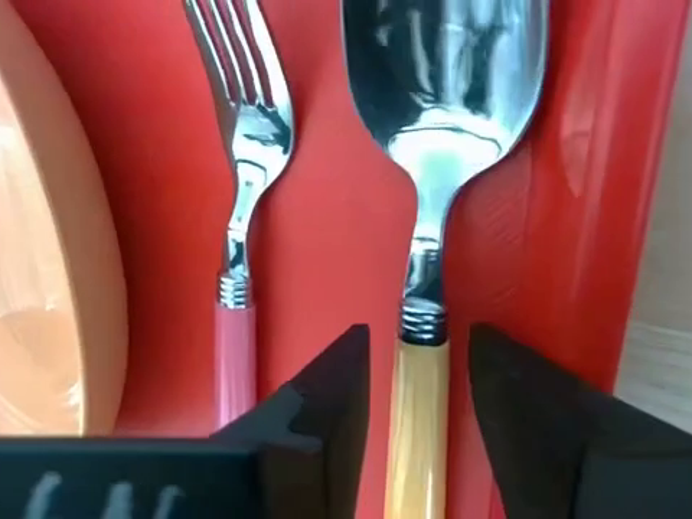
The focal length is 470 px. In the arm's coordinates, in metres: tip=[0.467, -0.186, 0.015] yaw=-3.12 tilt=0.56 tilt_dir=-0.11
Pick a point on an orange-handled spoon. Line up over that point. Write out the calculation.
Orange-handled spoon: pixel (427, 216)
Going straight down, the gripper lands at: (416, 342)
Gap right in the picture ≈ 0.001 m
Gap up in the picture ≈ 0.029 m
Picture right, in the arm's axes = (cos(yaw), sin(yaw)) = (cos(-3.12), sin(-3.12)) = (-1.000, -0.022)
Picture up, in the arm's axes = (-sin(yaw), cos(yaw)) = (0.022, -1.000)
Move = gap right × picture right + gap up × picture up = 0.001 × (-1.000, -0.022) + 0.029 × (0.022, -1.000) = (0.000, -0.029) m
New position = tip + move = (0.467, -0.186) + (0.000, -0.029) = (0.467, -0.215) m
Length of the move = √(0.000² + (-0.029)²) = 0.029 m
Lined up to begin with (within 0.02 m)? 0.029 ≥ 0.02, so no
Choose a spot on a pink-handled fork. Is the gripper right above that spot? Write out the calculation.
Pink-handled fork: pixel (244, 216)
Going straight down, the gripper lands at: (416, 342)
Gap right in the picture ≈ -0.056 m
Gap up in the picture ≈ 0.023 m
Picture right, in the arm's axes = (cos(yaw), sin(yaw)) = (cos(-3.12), sin(-3.12)) = (-1.000, -0.022)
Picture up, in the arm's axes = (-sin(yaw), cos(yaw)) = (0.022, -1.000)
Move = gap right × picture right + gap up × picture up = -0.056 × (-1.000, -0.022) + 0.023 × (0.022, -1.000) = (0.057, -0.022) m
New position = tip + move = (0.467, -0.186) + (0.057, -0.022) = (0.524, -0.208) m
Length of the move = √(0.057² + (-0.022)²) = 0.061 m
Lined up (within 0.02 m)? 0.061 ≥ 0.02, so no
